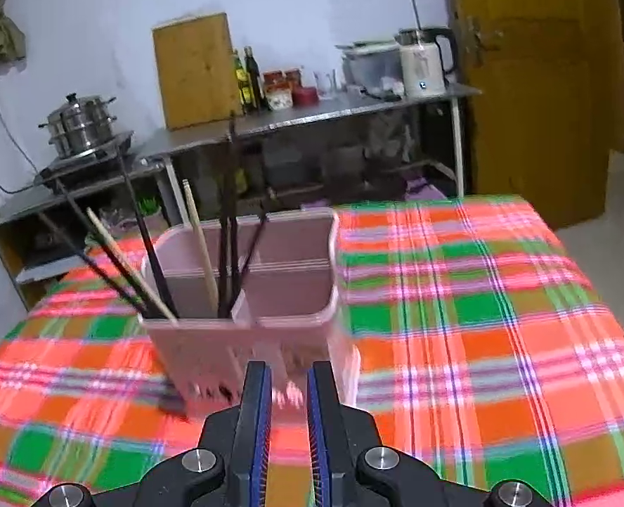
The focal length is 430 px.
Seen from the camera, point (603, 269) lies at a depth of 1.5 m.
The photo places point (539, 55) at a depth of 1.5 m.
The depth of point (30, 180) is 1.6 m.
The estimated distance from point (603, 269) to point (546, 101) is 0.7 m.
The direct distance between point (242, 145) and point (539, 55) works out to 1.3 m.
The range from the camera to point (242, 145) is 1.7 m.
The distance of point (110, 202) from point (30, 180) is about 0.6 m.
